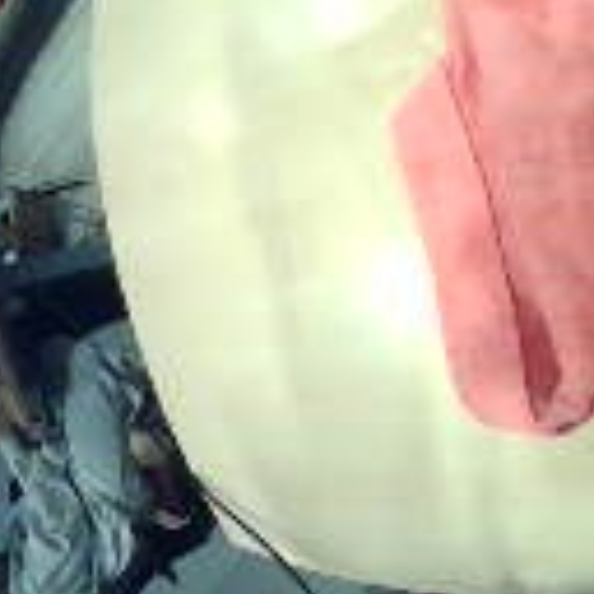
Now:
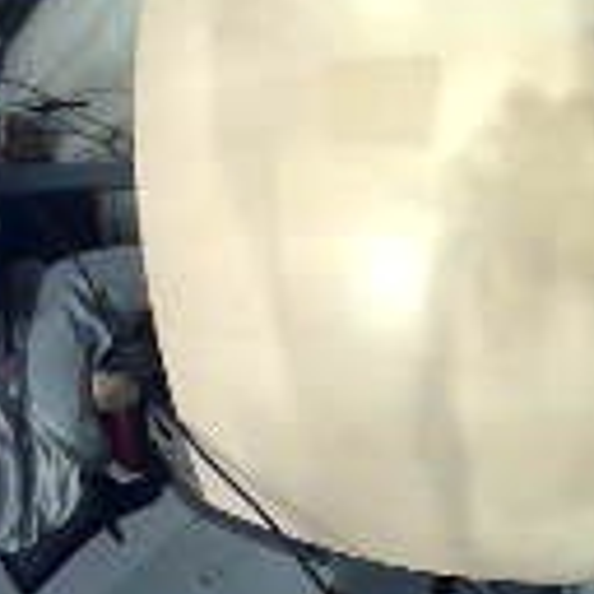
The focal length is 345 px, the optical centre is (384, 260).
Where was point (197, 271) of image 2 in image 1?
[184, 369]
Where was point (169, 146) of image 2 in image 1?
[144, 273]
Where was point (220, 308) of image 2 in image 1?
[206, 397]
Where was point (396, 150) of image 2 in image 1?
[297, 280]
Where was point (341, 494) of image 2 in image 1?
[323, 532]
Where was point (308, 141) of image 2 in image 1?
[236, 274]
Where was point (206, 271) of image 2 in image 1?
[190, 370]
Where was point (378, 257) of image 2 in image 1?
[302, 361]
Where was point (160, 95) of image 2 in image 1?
[128, 230]
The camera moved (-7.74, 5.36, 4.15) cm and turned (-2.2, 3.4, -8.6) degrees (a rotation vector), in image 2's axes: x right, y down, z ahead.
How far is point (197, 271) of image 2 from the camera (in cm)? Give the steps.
Same point in image 1: (184, 369)
Lens distortion: too large to triangulate
Depth ≈ 24.0 cm
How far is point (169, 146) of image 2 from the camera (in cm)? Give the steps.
Same point in image 1: (144, 273)
Lens distortion: too large to triangulate
Depth ≈ 23.1 cm
